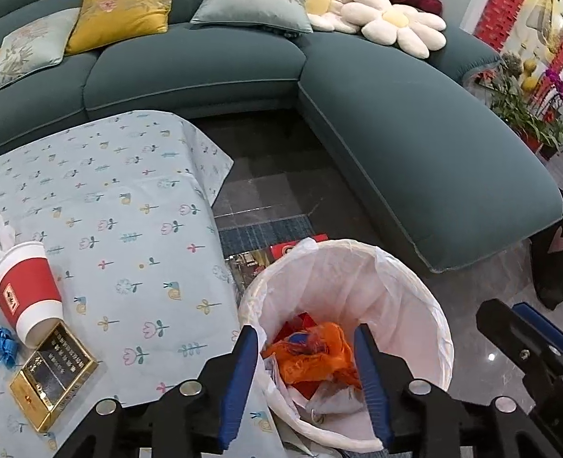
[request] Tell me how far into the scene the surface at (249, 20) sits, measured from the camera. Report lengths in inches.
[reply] Around 33.2 in.
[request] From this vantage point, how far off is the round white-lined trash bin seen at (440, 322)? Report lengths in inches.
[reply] Roughly 12.2 in from the viewpoint.
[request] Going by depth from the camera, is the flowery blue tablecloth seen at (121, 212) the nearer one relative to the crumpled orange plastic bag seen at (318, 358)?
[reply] Yes.
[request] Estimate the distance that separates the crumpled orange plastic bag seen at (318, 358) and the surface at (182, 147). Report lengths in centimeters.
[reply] It's about 36.1 cm.
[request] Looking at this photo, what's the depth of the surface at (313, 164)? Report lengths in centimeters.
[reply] Around 108.9 cm.
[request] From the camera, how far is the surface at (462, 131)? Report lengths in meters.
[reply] I'd estimate 0.639 m.
